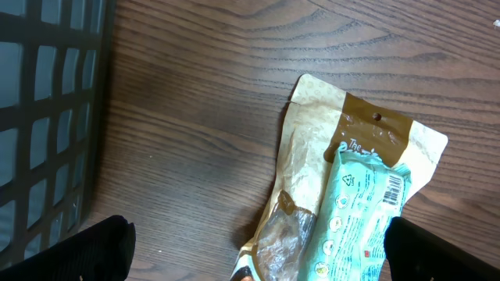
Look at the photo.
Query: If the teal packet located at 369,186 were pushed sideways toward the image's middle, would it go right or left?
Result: Left.
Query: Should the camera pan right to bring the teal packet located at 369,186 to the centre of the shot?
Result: Yes.
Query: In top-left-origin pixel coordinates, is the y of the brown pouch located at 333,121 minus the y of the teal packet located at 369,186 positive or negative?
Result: Negative.
